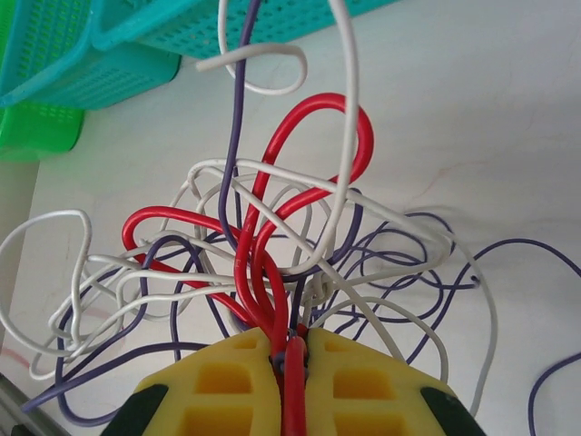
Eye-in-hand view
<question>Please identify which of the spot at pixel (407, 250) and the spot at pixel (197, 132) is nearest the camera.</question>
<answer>the spot at pixel (407, 250)</answer>
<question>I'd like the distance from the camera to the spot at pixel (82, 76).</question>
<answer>352 millimetres</answer>
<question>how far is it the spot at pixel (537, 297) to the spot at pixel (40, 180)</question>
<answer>718 millimetres</answer>
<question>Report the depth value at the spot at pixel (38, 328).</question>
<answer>507 millimetres</answer>
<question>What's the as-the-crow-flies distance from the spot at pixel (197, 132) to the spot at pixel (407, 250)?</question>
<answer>235 millimetres</answer>
